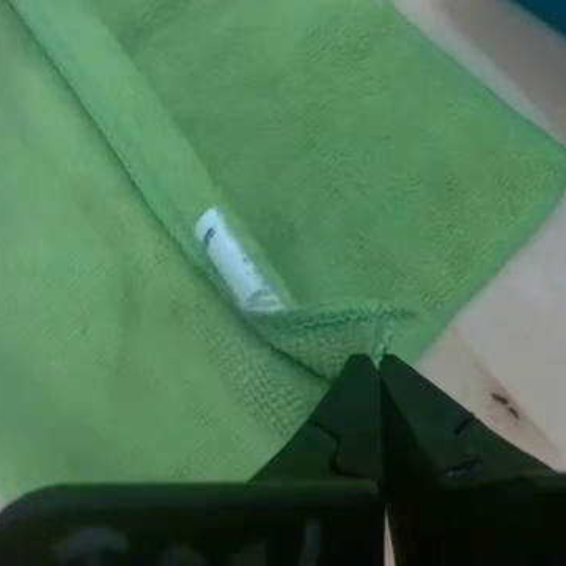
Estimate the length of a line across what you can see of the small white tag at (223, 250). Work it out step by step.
True size ≈ 3.8 cm
Opposite edges: (201, 217), (265, 310)
Apparent size = sqrt((265 - 201)^2 + (310 - 217)^2) = 113 px
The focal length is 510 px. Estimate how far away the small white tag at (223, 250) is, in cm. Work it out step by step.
Depth = focal length * true size / apparent size = 510 * 3.8 / 113 = 17.2 cm
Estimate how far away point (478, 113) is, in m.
0.17
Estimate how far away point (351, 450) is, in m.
0.07
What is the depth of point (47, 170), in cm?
18.4
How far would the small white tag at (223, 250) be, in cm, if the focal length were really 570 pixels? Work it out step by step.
Depth = focal length * true size / apparent size = 570 * 3.8 / 113 = 19.2 cm
